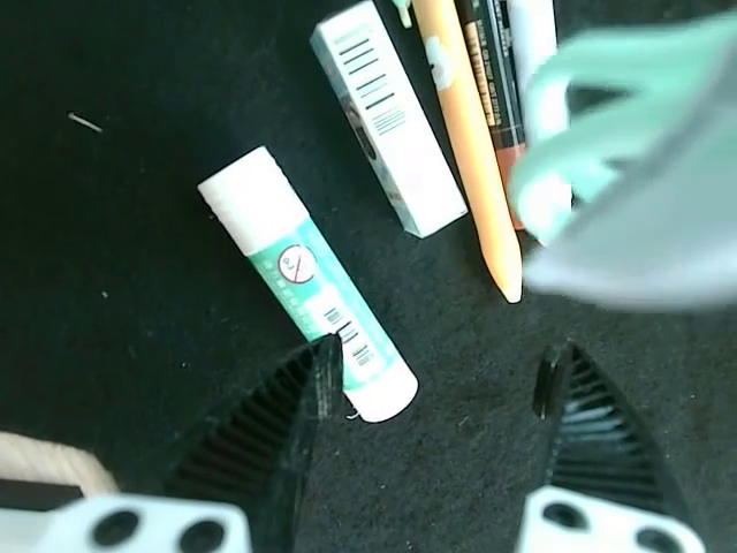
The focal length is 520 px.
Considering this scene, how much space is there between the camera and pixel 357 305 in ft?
0.51

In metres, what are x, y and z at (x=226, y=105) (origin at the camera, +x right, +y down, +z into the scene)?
(-0.038, -0.046, 0.145)

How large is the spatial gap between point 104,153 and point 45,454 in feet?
0.28

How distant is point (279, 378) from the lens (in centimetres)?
11.5

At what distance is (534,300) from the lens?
0.611 feet

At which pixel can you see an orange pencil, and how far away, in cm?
(466, 128), 15.5 cm

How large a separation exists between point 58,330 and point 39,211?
0.03m

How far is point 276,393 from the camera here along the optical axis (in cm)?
11.1

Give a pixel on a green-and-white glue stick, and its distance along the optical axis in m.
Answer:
(305,282), 0.148 m

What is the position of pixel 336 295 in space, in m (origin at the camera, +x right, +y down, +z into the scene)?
(-0.008, 0.007, 0.152)

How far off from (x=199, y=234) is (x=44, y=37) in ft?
0.20

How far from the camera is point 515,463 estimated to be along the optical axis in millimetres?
196

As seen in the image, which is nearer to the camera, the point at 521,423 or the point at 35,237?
the point at 35,237

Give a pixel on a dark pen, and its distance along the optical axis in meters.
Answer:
[495,81], 0.159 meters

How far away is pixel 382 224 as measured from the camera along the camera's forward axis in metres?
0.17

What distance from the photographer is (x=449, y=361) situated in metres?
0.18

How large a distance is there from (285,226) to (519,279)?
80mm

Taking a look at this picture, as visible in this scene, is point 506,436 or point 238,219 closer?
point 238,219

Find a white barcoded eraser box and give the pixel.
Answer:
(386,115)

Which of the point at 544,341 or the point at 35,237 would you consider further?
the point at 544,341

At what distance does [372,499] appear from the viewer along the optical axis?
181mm
